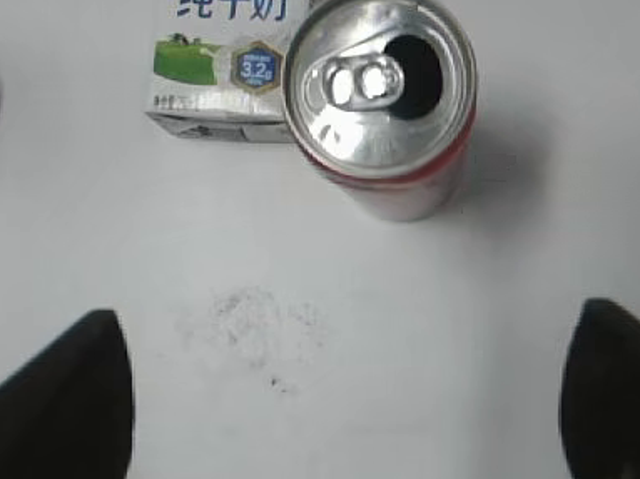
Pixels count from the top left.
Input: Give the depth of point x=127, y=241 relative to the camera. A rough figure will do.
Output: 37 centimetres
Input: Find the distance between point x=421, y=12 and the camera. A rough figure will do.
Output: 22 centimetres
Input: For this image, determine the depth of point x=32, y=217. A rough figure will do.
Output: 38 centimetres
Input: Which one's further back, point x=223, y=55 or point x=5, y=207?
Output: point x=5, y=207
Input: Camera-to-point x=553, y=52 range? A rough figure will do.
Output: 35 centimetres
